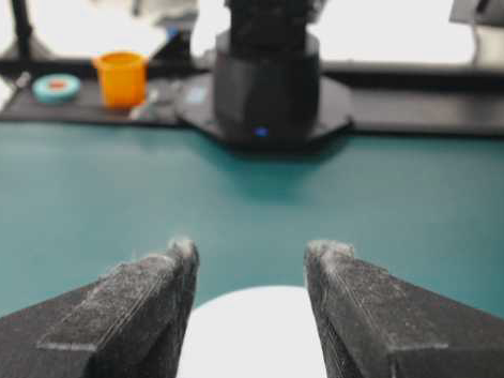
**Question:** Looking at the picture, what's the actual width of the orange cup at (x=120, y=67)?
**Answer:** 5.1 cm

